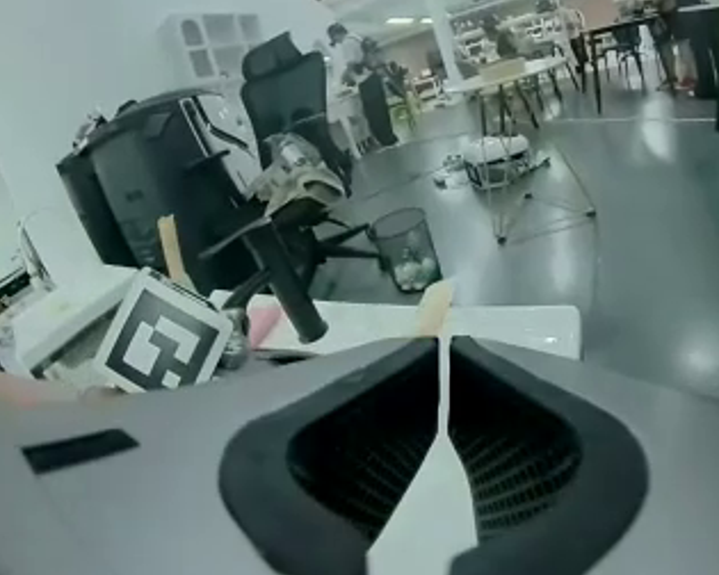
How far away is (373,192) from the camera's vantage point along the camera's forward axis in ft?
8.615

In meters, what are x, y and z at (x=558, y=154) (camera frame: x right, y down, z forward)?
(1.256, -0.797, 1.831)

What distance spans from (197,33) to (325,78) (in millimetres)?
2068

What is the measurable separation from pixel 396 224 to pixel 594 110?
7.782ft

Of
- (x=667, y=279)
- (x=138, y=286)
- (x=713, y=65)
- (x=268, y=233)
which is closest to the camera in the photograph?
(x=138, y=286)

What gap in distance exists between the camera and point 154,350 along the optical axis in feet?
0.678

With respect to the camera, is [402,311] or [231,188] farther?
[231,188]

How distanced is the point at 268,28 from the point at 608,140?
3.486 meters

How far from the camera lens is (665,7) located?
4.403 feet

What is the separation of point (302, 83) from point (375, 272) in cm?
96.4

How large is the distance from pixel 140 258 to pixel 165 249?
1.378m

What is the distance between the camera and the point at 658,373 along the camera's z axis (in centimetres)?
67.3

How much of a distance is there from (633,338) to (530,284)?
41.3 centimetres

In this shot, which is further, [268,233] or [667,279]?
[667,279]

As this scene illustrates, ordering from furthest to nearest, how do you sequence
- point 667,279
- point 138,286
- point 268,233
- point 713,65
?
point 713,65
point 667,279
point 268,233
point 138,286

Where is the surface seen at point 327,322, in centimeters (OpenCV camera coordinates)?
(-4.7, 5.3, 54.3)

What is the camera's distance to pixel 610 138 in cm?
169.5

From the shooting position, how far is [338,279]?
170.7 centimetres

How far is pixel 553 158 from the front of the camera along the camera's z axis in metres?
1.809

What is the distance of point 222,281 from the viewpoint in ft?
5.660

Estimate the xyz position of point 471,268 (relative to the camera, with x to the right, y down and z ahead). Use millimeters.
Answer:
(443, -64, 1360)

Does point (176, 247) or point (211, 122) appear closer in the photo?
point (176, 247)

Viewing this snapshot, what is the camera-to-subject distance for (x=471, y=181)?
2022 millimetres
